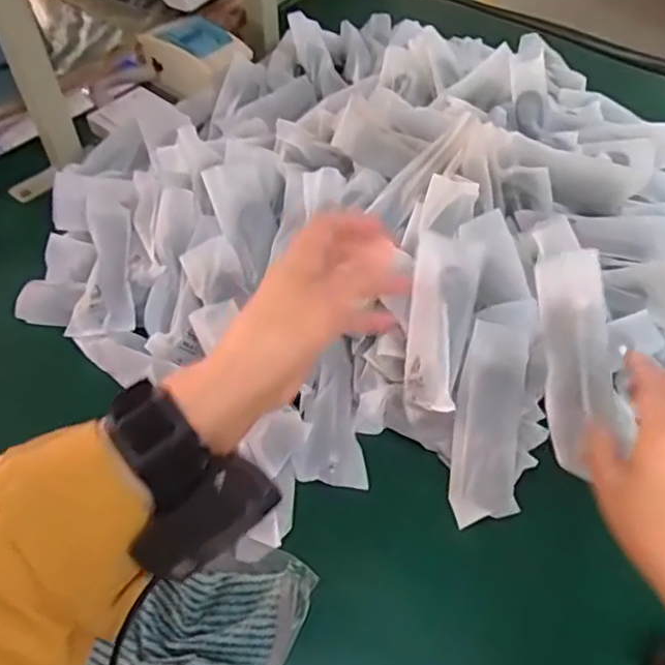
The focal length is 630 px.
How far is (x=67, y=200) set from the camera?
609 mm

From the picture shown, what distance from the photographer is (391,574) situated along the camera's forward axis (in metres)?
0.621

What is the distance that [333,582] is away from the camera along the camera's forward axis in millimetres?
620

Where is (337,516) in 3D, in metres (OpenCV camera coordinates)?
(0.006, 0.188, 0.636)

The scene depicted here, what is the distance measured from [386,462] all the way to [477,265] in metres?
0.240

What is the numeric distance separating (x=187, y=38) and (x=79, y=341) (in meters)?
0.433

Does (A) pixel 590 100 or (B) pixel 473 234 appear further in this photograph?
(A) pixel 590 100

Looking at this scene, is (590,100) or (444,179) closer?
(444,179)

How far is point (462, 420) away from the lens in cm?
48.3

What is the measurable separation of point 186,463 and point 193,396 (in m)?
0.033

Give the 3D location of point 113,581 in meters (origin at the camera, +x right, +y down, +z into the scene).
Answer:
(-0.108, 0.123, 0.310)

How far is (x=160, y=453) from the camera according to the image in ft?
0.978

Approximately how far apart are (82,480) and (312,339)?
132mm

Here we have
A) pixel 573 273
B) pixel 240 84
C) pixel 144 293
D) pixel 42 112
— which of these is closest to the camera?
pixel 573 273

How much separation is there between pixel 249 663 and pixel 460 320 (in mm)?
286

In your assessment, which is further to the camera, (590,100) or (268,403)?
(590,100)

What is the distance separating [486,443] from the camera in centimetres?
47.0

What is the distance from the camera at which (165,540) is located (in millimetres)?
298

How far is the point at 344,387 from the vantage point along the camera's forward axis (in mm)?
521

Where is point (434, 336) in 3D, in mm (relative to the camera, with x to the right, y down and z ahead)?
(78, 3, 475)

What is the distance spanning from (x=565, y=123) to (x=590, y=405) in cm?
41.4

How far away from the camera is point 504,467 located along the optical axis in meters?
0.465

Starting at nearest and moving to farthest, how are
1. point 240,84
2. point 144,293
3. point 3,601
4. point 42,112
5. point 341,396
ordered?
point 3,601, point 341,396, point 144,293, point 42,112, point 240,84
